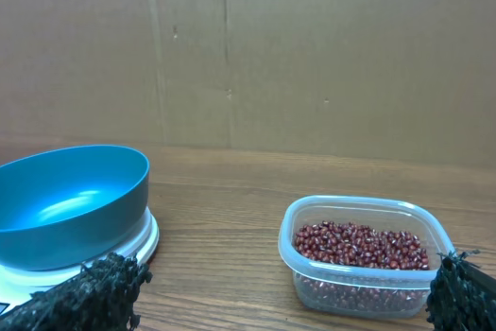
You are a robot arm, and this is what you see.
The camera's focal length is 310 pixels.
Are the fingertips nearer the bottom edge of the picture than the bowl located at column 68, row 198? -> Yes.
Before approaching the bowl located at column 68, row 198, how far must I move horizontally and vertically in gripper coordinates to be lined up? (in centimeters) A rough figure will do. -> 27 cm left, 13 cm down.
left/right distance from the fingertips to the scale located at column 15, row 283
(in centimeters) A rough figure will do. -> 25 cm left.
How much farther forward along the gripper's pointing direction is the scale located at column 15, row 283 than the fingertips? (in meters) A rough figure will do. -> About 0.13 m.
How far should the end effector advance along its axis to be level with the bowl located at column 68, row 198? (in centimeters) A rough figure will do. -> About 25 cm.
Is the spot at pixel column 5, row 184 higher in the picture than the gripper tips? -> Yes.
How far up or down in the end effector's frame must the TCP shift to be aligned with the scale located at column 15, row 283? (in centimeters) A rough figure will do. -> 15 cm down.
